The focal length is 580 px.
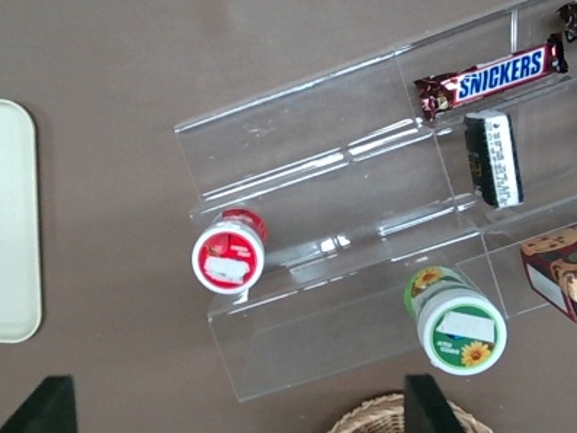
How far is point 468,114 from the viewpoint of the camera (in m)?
0.514

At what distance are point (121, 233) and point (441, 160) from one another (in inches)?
13.11

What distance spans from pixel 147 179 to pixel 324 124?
0.188 metres

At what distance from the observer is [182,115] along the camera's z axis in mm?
570

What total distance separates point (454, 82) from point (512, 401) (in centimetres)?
34.3

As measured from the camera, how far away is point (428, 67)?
547mm

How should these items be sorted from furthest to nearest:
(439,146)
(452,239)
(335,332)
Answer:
(439,146)
(335,332)
(452,239)

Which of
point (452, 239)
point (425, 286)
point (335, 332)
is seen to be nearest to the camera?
point (425, 286)

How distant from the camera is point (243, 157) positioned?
0.573m

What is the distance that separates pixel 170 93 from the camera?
567 millimetres

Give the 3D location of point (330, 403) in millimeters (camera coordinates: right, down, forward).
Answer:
(44, 196, 621)

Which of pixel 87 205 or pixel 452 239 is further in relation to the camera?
pixel 87 205

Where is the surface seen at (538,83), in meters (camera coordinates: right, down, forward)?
(0.218, -0.116, 0.502)

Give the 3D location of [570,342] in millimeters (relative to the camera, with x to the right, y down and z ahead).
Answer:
(283, 126, 594)

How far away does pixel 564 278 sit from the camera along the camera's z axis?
37.1 centimetres

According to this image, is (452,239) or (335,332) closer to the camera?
(452,239)

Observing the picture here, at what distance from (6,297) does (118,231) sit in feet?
0.466

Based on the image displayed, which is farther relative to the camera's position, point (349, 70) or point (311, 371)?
point (349, 70)

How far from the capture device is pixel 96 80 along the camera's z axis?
569mm

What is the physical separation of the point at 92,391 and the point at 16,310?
0.389ft

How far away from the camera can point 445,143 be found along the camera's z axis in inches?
22.09

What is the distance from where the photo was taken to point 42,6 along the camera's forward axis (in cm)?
55.9

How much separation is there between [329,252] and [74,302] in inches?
10.77
